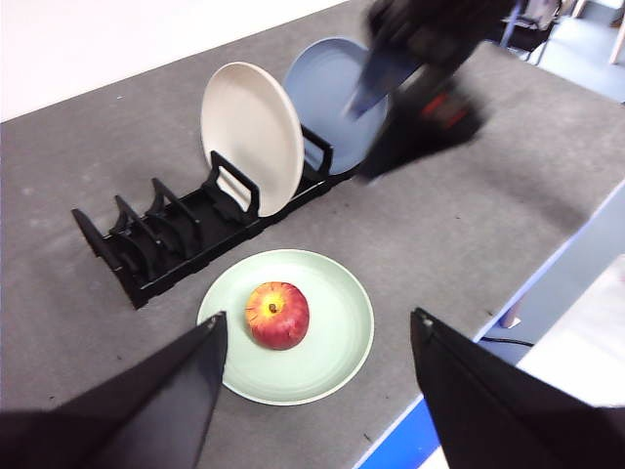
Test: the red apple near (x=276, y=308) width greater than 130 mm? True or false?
false
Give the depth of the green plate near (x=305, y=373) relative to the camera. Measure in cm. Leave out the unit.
49.0
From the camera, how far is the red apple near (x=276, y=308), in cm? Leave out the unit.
48.0
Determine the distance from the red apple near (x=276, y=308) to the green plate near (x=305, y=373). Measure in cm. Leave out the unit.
8.0
